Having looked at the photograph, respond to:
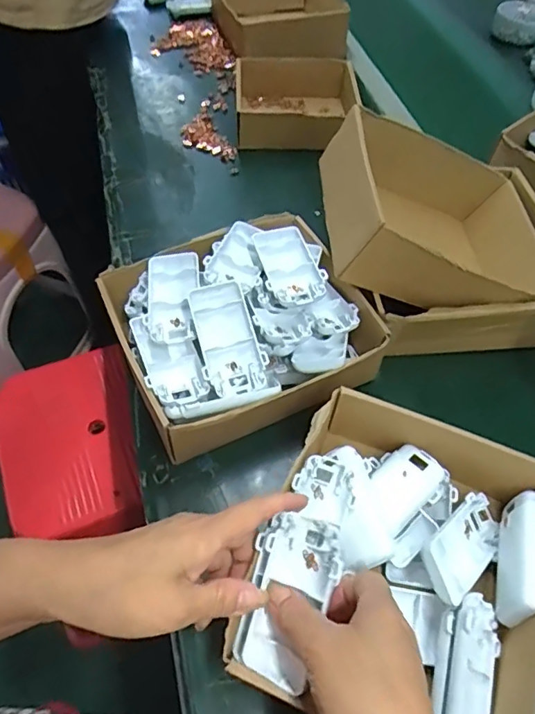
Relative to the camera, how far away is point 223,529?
0.317 m

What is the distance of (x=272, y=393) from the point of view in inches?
16.34

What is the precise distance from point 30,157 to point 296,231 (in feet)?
3.677

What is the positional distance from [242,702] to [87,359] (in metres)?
0.566

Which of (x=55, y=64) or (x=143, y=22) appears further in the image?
(x=55, y=64)

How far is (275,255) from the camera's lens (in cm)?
47.8

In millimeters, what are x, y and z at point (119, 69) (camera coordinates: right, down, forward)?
(-224, -434, 792)

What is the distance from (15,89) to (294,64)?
25.51 inches

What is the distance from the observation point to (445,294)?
1.526 ft

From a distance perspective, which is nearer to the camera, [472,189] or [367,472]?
[367,472]

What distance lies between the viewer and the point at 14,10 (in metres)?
0.729

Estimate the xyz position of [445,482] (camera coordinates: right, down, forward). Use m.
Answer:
(0.143, 0.101, 0.419)

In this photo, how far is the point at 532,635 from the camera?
338 millimetres

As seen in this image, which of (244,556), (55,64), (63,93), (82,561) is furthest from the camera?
(63,93)

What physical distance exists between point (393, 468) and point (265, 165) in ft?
1.466

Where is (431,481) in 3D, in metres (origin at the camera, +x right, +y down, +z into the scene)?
(0.126, 0.096, 0.403)

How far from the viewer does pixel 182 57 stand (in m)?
0.826

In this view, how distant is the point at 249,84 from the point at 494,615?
0.700 metres

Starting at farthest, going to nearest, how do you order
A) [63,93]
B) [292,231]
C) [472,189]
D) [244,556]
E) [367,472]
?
1. [63,93]
2. [472,189]
3. [292,231]
4. [367,472]
5. [244,556]

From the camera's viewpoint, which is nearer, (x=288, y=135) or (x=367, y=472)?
(x=367, y=472)

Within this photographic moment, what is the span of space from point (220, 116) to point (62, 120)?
67.4 centimetres

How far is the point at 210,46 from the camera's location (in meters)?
0.844

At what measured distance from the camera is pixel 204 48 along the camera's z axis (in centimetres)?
84.4
